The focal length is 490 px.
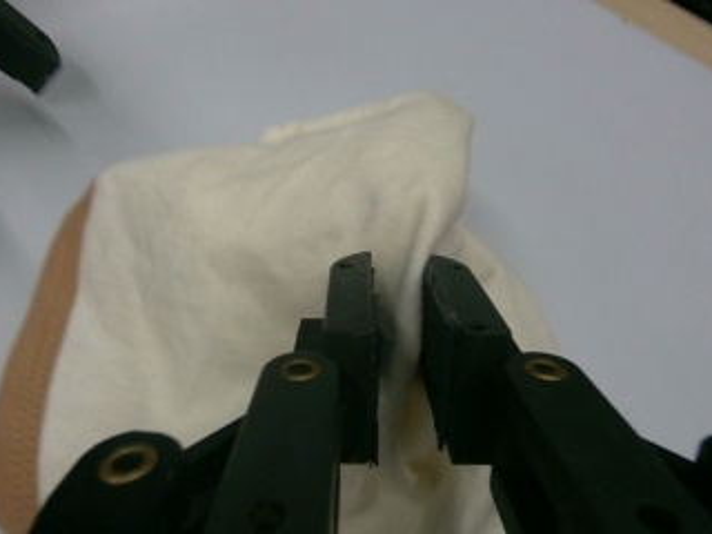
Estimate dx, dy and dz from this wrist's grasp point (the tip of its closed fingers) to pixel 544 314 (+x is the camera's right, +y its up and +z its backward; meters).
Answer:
(0.063, -0.012, -0.071)

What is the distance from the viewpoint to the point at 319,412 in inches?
2.41

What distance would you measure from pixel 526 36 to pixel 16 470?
307 mm

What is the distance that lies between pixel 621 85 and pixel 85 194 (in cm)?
27.3

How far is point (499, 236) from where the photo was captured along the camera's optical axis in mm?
202

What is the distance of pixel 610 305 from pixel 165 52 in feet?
0.764

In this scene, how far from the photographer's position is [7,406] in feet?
0.472

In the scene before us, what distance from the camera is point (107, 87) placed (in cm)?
21.9

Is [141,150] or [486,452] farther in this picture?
[141,150]

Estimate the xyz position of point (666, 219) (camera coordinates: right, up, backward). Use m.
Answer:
(0.141, 0.022, -0.218)

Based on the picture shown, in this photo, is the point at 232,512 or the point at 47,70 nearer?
the point at 232,512

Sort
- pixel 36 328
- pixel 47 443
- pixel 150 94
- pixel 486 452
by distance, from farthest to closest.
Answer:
pixel 150 94 > pixel 36 328 > pixel 47 443 > pixel 486 452

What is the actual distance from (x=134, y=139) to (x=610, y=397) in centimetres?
21.3

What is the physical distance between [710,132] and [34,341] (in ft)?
1.050

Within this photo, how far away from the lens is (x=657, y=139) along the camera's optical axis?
245 millimetres

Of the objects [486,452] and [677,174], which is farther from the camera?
[677,174]

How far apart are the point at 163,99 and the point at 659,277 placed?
230 mm

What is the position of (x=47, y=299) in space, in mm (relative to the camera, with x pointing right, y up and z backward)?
(-103, -11, -160)

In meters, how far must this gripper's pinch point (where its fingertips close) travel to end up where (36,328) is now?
0.120

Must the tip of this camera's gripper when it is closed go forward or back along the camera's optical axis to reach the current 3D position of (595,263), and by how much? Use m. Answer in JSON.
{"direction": "forward", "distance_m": 0.088}

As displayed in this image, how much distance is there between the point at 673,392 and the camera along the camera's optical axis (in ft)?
0.573

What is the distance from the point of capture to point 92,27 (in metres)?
0.238

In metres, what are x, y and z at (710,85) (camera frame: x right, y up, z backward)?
(0.203, 0.104, -0.274)

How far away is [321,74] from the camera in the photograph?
9.46 inches

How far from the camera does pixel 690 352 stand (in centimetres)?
18.4

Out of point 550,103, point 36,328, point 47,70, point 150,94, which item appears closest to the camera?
point 36,328

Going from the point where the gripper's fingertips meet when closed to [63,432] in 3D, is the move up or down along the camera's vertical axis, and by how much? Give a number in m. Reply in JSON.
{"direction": "down", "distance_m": 0.039}
